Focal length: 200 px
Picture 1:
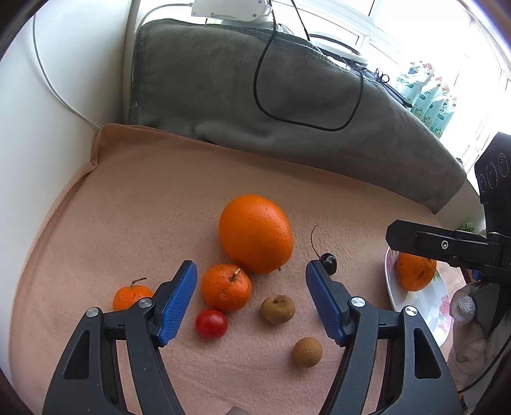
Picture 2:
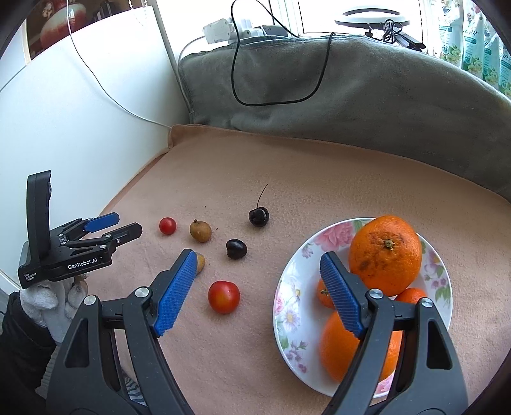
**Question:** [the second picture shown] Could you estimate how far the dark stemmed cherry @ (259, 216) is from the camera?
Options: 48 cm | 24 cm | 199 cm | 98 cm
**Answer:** 24 cm

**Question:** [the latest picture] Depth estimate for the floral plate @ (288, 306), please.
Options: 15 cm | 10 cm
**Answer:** 15 cm

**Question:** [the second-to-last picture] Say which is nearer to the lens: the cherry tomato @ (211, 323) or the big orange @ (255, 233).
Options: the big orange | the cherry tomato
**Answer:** the cherry tomato

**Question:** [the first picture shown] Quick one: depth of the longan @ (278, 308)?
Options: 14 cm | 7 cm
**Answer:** 14 cm

